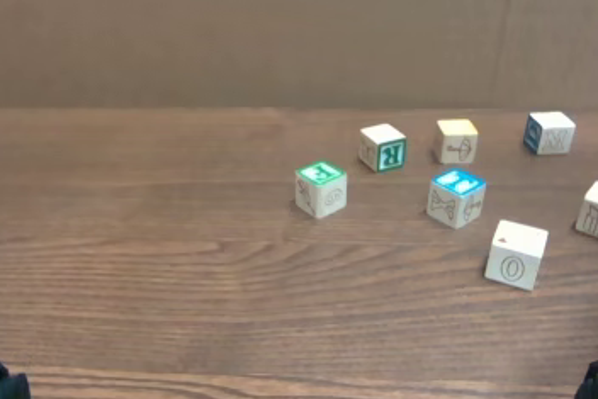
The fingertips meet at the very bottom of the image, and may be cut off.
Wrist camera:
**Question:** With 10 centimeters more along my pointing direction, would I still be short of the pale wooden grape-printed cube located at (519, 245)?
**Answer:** Yes.

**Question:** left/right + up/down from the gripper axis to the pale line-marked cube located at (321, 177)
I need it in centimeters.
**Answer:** Right: 3.1 centimeters; down: 9.9 centimeters.

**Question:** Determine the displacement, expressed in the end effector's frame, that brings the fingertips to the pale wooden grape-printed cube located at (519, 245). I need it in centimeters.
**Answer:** Right: 14.9 centimeters; down: 10.7 centimeters; forward: 22.6 centimeters.

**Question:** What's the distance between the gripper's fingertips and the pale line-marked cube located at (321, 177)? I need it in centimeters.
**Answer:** 33.0 centimeters.

